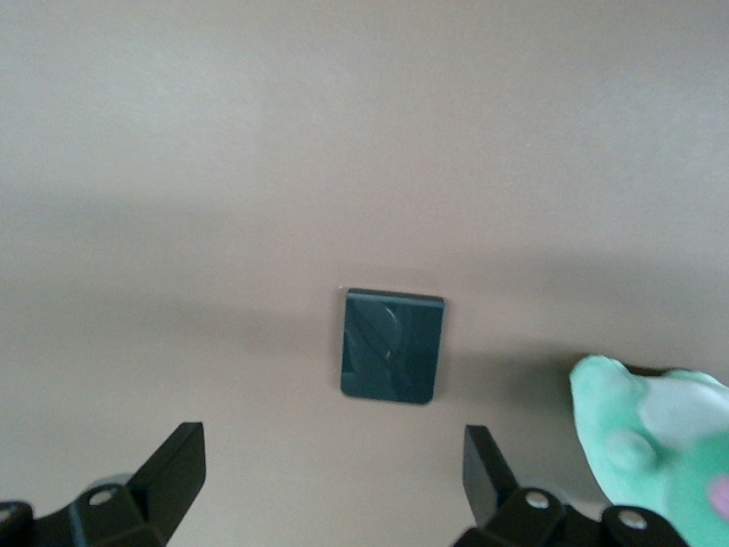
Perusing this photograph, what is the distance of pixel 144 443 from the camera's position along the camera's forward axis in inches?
15.05

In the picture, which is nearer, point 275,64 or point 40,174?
point 275,64

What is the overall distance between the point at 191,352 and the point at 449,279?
0.702 ft

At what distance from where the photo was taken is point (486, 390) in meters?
0.342

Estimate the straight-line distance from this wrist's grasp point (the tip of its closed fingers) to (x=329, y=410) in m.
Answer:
0.202

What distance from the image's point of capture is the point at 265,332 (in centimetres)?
34.8

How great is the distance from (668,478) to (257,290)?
0.281m

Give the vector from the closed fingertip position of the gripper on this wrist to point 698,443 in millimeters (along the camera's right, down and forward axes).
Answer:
(174, 23, 51)

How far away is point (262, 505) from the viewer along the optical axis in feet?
1.267

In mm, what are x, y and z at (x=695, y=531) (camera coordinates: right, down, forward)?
(151, 118, 202)

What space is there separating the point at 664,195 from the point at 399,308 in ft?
0.647

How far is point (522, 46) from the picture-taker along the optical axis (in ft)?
0.932

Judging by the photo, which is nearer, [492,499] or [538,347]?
[492,499]

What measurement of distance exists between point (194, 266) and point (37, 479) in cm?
26.5

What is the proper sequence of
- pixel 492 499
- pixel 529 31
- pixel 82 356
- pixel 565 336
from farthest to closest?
pixel 82 356 > pixel 565 336 > pixel 529 31 > pixel 492 499

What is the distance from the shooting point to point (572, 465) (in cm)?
35.0

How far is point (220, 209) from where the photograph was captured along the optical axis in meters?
0.328

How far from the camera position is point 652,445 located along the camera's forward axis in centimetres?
24.0

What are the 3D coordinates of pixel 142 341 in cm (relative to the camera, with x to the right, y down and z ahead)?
(-18.4, 5.4, 35.9)

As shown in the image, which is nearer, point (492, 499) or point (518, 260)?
point (492, 499)

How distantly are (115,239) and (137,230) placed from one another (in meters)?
0.020

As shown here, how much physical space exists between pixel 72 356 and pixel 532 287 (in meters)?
0.377

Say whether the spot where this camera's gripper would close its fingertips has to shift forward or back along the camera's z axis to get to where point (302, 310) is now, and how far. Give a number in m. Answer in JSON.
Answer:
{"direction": "forward", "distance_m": 0.177}

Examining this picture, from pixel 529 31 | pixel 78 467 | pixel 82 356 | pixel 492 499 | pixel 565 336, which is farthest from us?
pixel 78 467

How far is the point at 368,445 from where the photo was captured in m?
0.363

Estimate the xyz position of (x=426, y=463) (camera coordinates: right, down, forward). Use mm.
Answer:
(49, 155, 362)

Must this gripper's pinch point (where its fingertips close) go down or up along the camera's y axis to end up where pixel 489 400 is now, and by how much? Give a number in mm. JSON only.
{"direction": "down", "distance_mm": 38}
